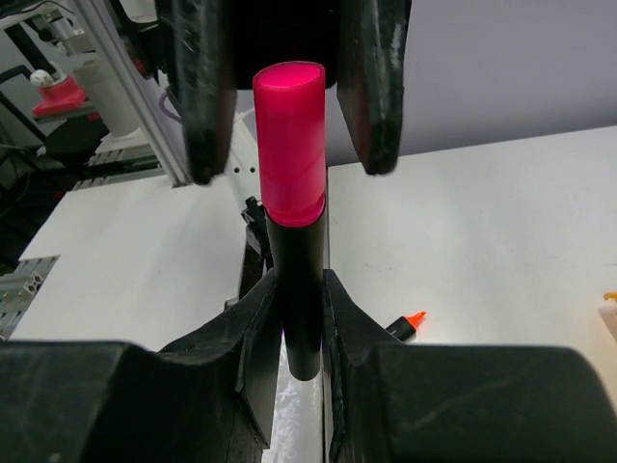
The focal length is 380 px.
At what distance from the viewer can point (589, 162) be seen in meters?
0.635

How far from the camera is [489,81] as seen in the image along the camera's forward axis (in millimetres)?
685

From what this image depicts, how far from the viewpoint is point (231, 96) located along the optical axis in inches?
3.73

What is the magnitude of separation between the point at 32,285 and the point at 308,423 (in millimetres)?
562

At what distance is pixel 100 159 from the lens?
3.152ft

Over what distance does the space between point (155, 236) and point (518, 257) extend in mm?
609

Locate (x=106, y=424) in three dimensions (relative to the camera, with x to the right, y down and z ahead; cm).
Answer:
(-1.7, 1.6, 3.1)

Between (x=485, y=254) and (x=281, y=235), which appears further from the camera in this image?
(x=485, y=254)

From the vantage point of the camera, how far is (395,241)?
590mm

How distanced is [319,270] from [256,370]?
0.042 metres

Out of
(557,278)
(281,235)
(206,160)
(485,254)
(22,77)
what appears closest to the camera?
(206,160)

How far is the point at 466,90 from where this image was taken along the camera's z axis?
69.7 cm

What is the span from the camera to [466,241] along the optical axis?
1.853 ft

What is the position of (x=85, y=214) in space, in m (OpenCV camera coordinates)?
(-0.492, -0.030, 0.797)

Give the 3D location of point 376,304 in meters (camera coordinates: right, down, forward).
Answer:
(0.082, 0.104, 0.519)

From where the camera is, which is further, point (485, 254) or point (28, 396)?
point (485, 254)

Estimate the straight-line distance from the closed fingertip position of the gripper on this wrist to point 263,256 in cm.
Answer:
38.4

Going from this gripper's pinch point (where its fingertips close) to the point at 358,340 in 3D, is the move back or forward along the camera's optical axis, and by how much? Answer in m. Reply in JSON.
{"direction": "back", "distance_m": 0.071}

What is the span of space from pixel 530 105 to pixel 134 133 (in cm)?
95.6

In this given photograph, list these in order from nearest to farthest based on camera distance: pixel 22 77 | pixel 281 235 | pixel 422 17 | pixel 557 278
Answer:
pixel 281 235 < pixel 557 278 < pixel 422 17 < pixel 22 77

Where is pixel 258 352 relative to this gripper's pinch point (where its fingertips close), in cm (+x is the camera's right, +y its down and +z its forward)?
(-0.7, 0.9, -6.5)

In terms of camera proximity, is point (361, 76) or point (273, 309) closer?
point (361, 76)

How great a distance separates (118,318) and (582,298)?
2.145ft

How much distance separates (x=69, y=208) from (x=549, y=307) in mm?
917

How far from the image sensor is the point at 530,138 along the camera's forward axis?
2.323 feet

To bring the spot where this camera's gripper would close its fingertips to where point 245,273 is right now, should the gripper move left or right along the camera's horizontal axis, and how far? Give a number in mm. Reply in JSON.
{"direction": "left", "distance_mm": 108}

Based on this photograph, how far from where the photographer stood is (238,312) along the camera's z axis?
0.098 metres
